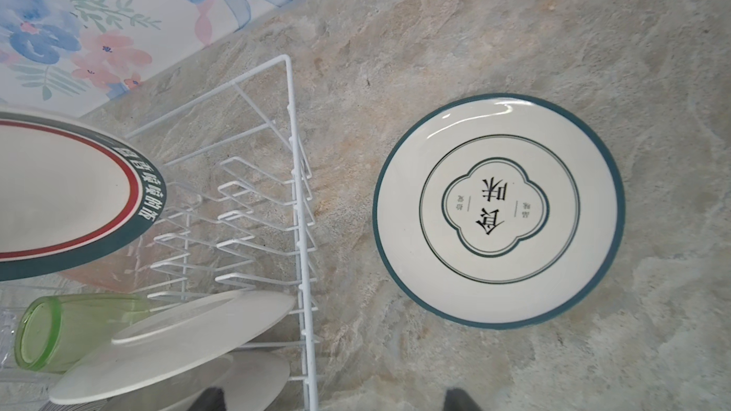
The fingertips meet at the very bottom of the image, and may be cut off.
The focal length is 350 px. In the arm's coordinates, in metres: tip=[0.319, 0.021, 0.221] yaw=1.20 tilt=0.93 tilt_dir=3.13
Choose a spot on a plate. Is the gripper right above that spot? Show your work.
Plate: at (501, 190)
Going straight down, the gripper lands at: (447, 373)
Offset right in the picture: about 0.060 m
Offset up in the picture: about 0.126 m
Picture right, in the arm's axes = (cos(yaw), sin(yaw)) = (cos(1.20), sin(1.20)) = (0.362, 0.932)
Picture up, in the arm's axes = (-sin(yaw), cos(yaw)) = (-0.932, 0.362)
Move = offset right * picture right + offset up * picture up = 0.060 * (0.362, 0.932) + 0.126 * (-0.932, 0.362) = (-0.096, 0.102) m
New position = tip + move = (0.319, 0.021) + (-0.096, 0.102) = (0.223, 0.123) m
Distance to move = sqrt((-0.096)^2 + 0.102^2) = 0.140 m
Lined up (within 0.02 m)? 0.140 >= 0.02, so no
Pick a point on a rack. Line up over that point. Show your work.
Rack: at (229, 238)
Going straight down, the gripper lands at: (447, 373)
Offset right in the picture: about -0.228 m
Offset up in the picture: about 0.133 m
Picture right, in the arm's axes = (cos(yaw), sin(yaw)) = (cos(1.20), sin(1.20)) = (0.362, 0.932)
Picture up, in the arm's axes = (-sin(yaw), cos(yaw)) = (-0.932, 0.362)
Move = offset right * picture right + offset up * picture up = -0.228 * (0.362, 0.932) + 0.133 * (-0.932, 0.362) = (-0.206, -0.164) m
New position = tip + move = (0.319, 0.021) + (-0.206, -0.164) = (0.113, -0.143) m
Distance to move = sqrt((-0.206)^2 + (-0.164)^2) = 0.263 m
Lined up already (within 0.02 m)? 0.263 >= 0.02, so no
